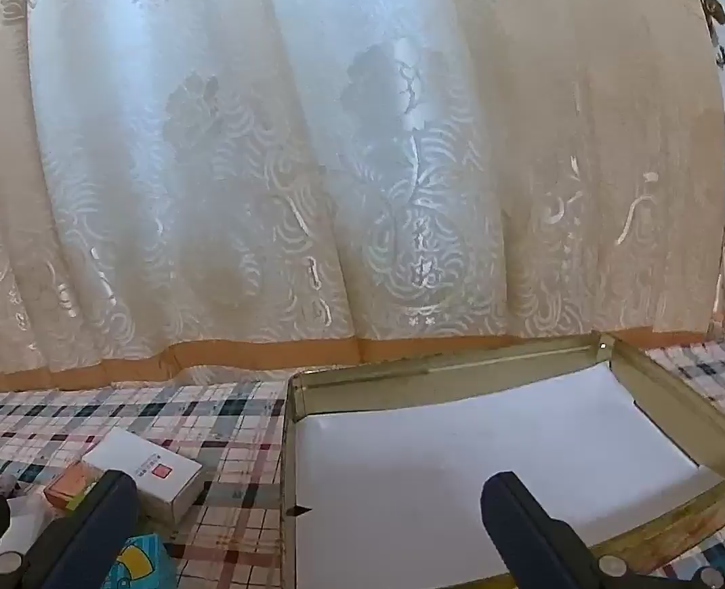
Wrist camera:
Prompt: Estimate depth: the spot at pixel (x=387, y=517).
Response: ~0.214m.

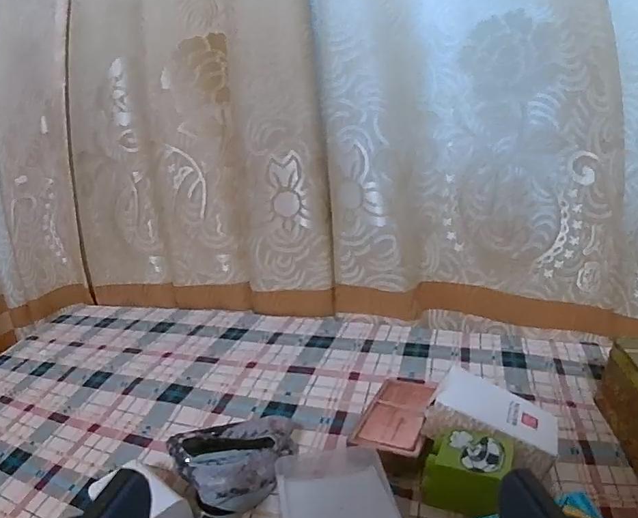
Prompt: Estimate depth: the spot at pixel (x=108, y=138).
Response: ~0.406m.

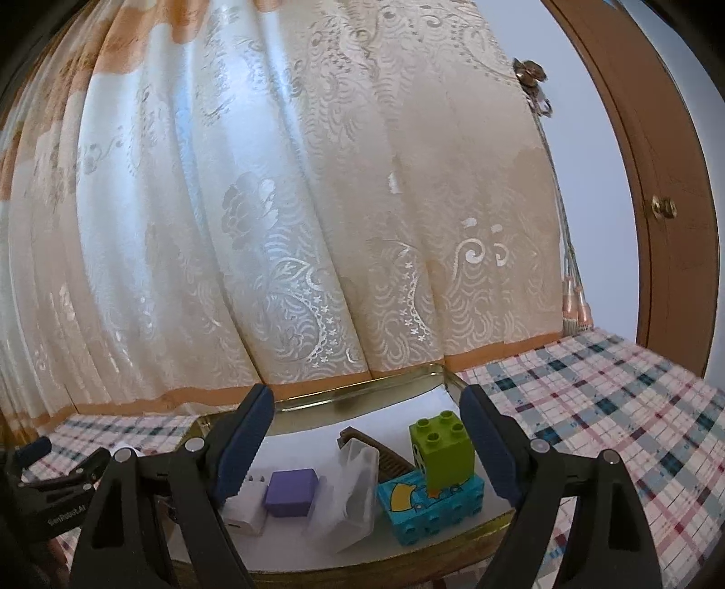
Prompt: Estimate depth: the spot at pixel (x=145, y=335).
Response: ~0.355m.

